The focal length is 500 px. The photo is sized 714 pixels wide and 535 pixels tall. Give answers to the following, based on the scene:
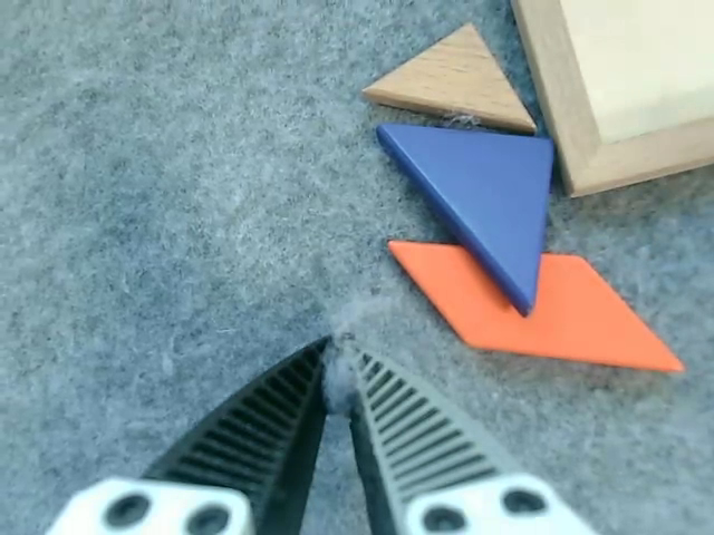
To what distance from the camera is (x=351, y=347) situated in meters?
0.12

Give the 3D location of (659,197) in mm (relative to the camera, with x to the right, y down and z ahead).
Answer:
(76, -17, 127)

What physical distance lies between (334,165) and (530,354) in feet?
0.25

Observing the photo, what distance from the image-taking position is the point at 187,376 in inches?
5.95

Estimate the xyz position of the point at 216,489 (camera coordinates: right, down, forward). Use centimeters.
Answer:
(-2.2, 3.6, 8.1)

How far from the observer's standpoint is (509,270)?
0.12 meters

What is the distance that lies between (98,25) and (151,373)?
0.402 ft

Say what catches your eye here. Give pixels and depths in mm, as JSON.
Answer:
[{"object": "plain wooden triangle", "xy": [457, 79], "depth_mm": 133}, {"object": "dark-blue triangle", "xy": [485, 196], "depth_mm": 124}, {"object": "grey carpet", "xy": [169, 223], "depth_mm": 159}, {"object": "orange parallelogram", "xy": [559, 318], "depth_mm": 120}]

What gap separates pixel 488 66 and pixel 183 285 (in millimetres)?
108

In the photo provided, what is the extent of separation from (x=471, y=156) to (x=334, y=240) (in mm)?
45

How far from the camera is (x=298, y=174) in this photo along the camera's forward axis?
0.15 meters

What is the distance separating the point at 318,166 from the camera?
15.0 centimetres

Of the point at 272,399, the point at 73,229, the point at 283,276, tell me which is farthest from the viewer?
the point at 73,229

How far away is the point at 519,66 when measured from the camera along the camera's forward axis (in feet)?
0.46

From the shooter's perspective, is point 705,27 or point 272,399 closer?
point 272,399

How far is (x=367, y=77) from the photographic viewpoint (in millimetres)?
150

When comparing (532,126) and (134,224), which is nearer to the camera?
(532,126)

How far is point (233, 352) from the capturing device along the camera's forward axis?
14.9 centimetres
